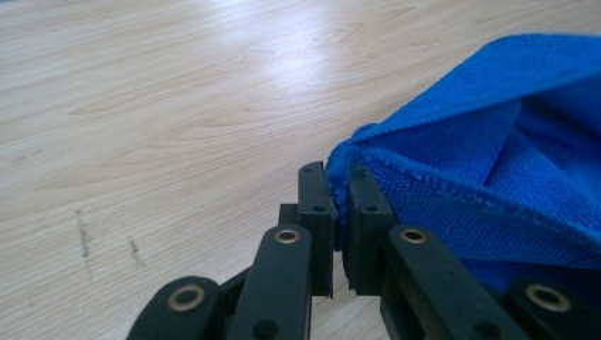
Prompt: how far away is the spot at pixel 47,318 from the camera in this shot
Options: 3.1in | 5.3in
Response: 5.3in

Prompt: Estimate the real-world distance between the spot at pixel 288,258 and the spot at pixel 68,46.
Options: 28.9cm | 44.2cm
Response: 28.9cm

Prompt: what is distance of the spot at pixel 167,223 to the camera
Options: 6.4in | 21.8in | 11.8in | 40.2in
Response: 6.4in

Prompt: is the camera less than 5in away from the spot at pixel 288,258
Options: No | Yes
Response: Yes

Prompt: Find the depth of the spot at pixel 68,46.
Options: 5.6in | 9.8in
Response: 9.8in

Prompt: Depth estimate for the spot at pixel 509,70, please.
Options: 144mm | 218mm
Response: 144mm

